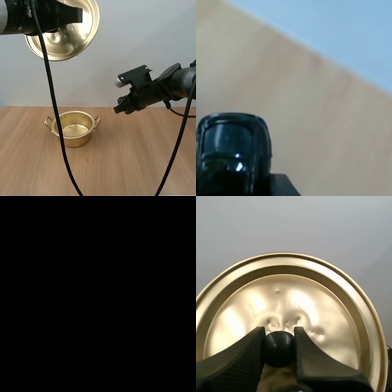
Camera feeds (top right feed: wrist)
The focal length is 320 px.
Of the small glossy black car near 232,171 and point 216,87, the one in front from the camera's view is the small glossy black car near 232,171.
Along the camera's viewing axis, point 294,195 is 9.8 centimeters out.
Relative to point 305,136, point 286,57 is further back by 4.6 centimeters.
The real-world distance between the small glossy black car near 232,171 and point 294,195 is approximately 2.1 centimeters.
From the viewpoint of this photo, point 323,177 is 28.6 centimeters away.
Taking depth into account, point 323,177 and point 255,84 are 11.4 centimeters apart.
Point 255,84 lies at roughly 32.4 centimeters from the camera.
